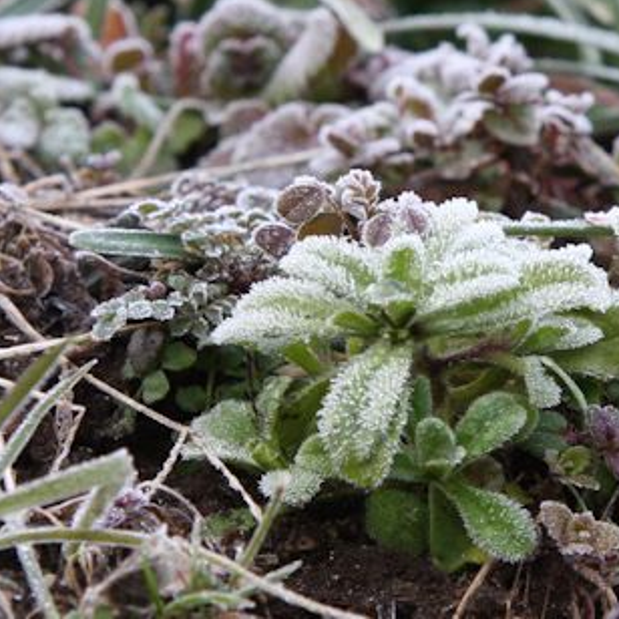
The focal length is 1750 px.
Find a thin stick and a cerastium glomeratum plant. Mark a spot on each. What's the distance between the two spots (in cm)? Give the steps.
Thin stick: at (189, 433), depth ~ 23.2 cm
Cerastium glomeratum plant: at (457, 364), depth ~ 23.2 cm
Gap in the image plane ~ 3.7 cm
Depth gap = 23.2 - 23.2 = 0.0 cm
Total distance = sqrt(gap in the image plane**2 + depth gap**2) = sqrt(3.7**2 + 0.0**2) = 3.7 cm
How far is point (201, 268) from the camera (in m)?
0.249
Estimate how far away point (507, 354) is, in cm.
22.6
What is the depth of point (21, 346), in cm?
24.2
